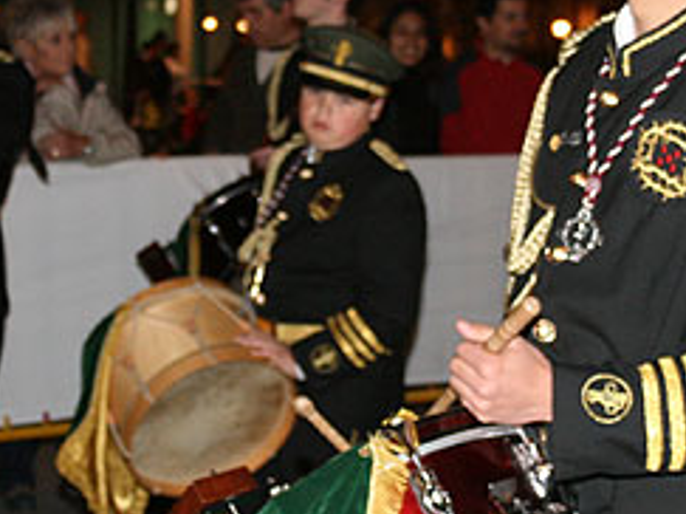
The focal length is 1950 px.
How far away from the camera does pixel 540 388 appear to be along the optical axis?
3.02 metres

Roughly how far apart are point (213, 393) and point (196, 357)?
0.50 feet

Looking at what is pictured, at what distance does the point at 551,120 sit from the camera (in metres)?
3.51

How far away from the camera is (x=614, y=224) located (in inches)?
126

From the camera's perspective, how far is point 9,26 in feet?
29.6

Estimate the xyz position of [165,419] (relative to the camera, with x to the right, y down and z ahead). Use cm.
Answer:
(-51, 47, 566)

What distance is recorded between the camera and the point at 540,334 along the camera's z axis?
327 cm

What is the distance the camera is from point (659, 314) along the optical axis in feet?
10.4

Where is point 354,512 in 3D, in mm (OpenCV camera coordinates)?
(18, 397, 3045)

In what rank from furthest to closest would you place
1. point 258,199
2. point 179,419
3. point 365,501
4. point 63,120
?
point 63,120 > point 258,199 > point 179,419 > point 365,501

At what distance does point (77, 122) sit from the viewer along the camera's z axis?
9430 millimetres

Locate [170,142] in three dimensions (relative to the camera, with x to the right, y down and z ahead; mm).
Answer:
(-1534, -1021, 17401)

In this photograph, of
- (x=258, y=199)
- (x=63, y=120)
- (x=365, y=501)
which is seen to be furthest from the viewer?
(x=63, y=120)

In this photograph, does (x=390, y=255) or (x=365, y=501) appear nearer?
(x=365, y=501)

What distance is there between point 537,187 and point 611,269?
12.4 inches

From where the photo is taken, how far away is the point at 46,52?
8961 millimetres

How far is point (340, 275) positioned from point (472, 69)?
5256 millimetres

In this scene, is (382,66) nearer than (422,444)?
No

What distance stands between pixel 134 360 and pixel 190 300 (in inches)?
9.3

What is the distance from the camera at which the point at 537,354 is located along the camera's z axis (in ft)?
10.0

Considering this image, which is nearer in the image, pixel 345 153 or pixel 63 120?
pixel 345 153

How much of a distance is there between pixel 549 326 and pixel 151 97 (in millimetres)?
16197

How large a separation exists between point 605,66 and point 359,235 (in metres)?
2.57
